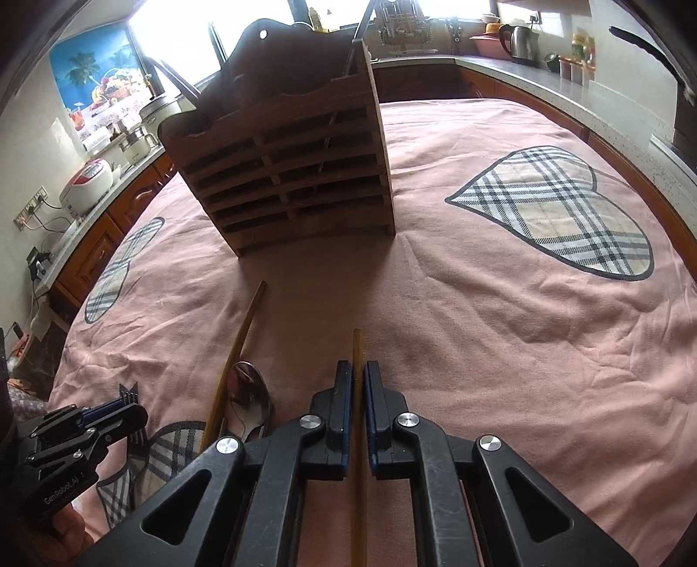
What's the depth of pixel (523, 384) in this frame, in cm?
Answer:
about 10.7 cm
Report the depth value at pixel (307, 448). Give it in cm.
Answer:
about 6.9 cm
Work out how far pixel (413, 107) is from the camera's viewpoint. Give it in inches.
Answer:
about 15.2 in
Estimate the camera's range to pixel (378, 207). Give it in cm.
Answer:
about 18.0 cm
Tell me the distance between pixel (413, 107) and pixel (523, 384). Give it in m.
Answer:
about 0.478 m
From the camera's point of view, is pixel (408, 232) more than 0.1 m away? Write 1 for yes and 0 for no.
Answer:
1
